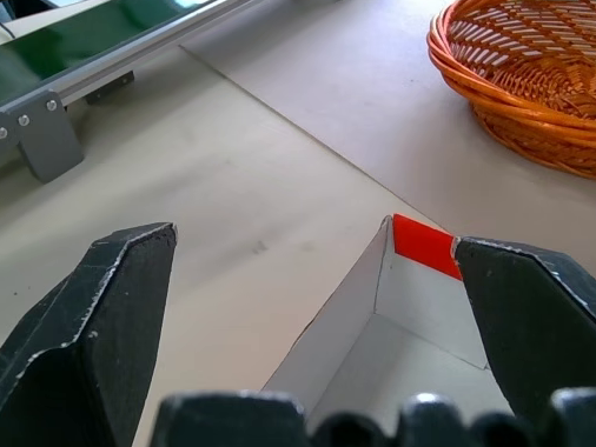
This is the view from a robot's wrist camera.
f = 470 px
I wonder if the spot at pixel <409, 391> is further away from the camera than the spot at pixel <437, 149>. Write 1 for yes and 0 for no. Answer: 0
